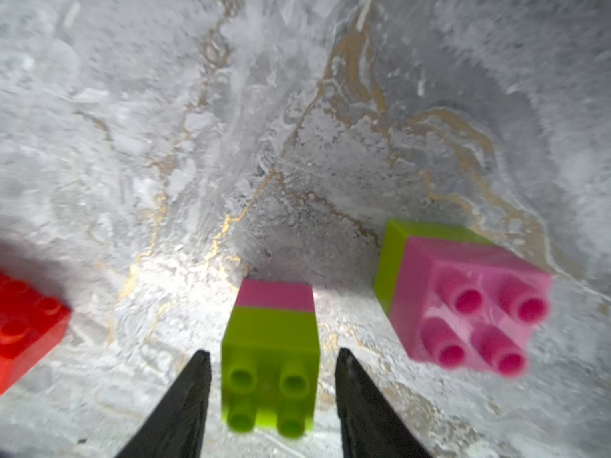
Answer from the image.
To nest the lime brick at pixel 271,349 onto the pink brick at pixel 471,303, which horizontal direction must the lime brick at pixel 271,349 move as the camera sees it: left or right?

right

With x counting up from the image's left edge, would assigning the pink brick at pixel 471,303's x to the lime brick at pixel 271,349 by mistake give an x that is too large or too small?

too large

